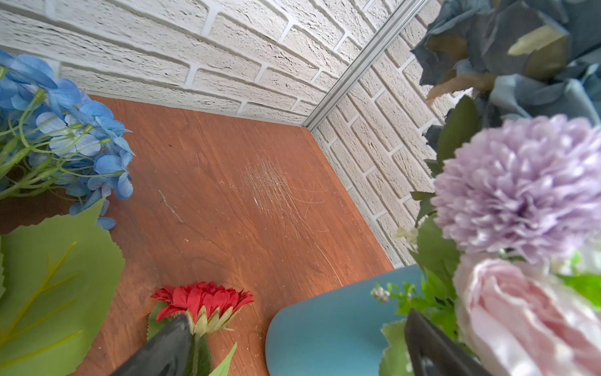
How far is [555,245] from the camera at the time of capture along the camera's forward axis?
8.1 centimetres

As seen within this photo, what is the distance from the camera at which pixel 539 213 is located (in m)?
0.083

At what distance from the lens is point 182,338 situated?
8.1 cm

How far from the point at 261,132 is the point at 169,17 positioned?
257 mm

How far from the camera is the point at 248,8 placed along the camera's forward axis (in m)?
0.375

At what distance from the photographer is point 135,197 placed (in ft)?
0.906

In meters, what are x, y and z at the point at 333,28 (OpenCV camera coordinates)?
(0.075, -0.335, 0.510)

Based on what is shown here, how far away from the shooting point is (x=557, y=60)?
11.4 centimetres

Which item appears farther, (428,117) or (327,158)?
(327,158)

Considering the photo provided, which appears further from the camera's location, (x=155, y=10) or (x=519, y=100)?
(x=155, y=10)

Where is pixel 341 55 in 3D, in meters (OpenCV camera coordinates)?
(0.110, -0.329, 0.599)

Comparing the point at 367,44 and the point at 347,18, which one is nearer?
the point at 347,18

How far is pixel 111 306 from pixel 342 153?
64.7 centimetres

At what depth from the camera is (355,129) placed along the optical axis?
2.270ft

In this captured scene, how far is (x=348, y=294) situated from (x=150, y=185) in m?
0.285

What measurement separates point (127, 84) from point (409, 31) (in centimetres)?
63.9

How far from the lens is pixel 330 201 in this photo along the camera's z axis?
1.897 feet

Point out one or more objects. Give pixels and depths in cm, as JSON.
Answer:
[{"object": "vase", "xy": [329, 332], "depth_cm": 21.3}, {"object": "red flower", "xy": [202, 299], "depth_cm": 19.9}]
